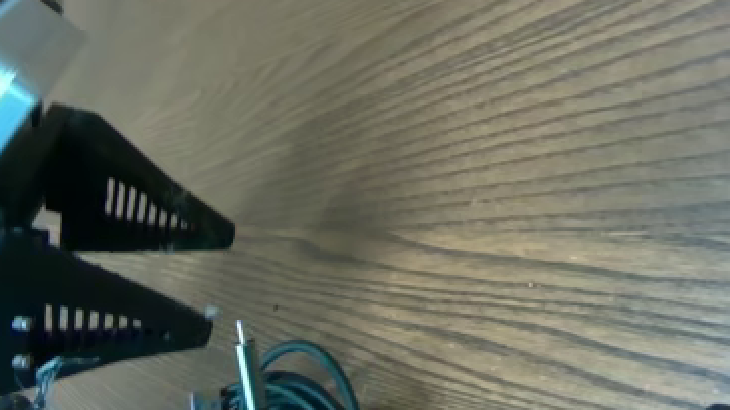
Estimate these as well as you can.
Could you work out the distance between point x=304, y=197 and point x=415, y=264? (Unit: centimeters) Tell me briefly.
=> The segment joining point x=304, y=197 and point x=415, y=264 has a length of 10.5cm.
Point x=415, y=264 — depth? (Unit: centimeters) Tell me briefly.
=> The distance between the lens and point x=415, y=264 is 26.9cm.
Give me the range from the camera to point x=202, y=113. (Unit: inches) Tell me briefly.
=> From the lens, point x=202, y=113 is about 20.6in away.
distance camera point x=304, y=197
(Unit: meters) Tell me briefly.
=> Relative to the camera, point x=304, y=197 sits at a depth of 0.355m.
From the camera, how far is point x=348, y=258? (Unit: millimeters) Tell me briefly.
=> The camera sees point x=348, y=258 at a depth of 305mm.
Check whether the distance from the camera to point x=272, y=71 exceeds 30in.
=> No.
